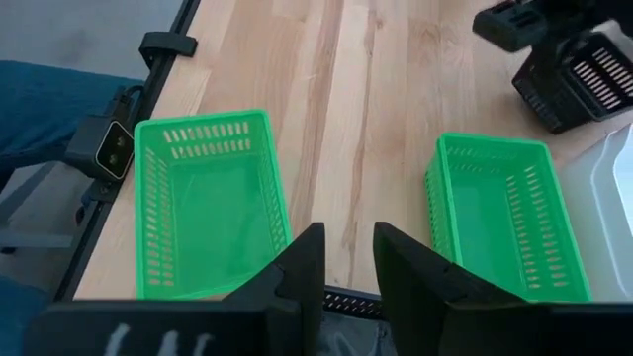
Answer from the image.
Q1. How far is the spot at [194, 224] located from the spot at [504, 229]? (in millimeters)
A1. 303 millimeters

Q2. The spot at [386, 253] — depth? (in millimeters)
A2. 90 millimeters

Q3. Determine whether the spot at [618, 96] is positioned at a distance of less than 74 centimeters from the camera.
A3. Yes

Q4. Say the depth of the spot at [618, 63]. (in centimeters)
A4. 32.6 centimeters

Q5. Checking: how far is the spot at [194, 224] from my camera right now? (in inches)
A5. 11.5 inches

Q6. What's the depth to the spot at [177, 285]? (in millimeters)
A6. 268 millimeters

